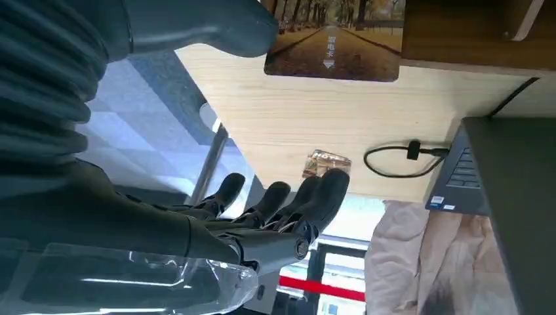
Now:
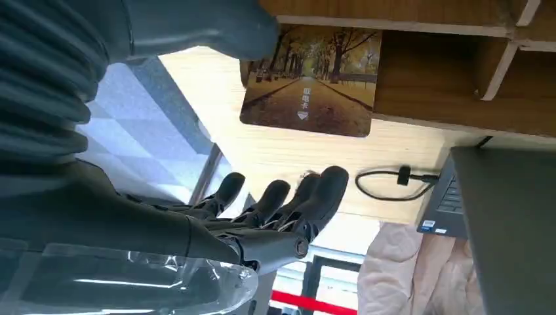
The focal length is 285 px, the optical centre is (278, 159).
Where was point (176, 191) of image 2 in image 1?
[179, 183]
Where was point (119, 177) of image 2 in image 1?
[120, 170]
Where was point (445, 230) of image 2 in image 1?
[453, 206]
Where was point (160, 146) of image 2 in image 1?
[162, 138]
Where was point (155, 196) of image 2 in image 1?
[156, 188]
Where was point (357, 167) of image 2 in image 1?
[367, 144]
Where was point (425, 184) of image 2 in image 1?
[435, 158]
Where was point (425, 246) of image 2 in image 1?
[432, 224]
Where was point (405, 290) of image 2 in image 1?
[411, 268]
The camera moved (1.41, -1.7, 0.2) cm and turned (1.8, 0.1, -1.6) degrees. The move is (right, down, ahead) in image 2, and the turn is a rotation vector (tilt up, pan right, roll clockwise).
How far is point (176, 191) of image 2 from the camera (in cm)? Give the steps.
Same point in image 1: (179, 183)
Lens distortion: small
Without the rotation = (179, 183) rotated by (-1.8, -0.1, 1.6) degrees = (177, 189)
Parallax in y = 189 - 191 = -2 px, too small to triangulate
Depth: about 278.1 cm
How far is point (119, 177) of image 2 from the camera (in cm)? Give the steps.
Same point in image 1: (120, 170)
Lens distortion: small
Without the rotation = (120, 170) rotated by (-1.8, -0.1, 1.6) degrees = (119, 175)
Parallax in y = 175 - 177 = -2 px, too small to triangulate
Depth: about 283.6 cm
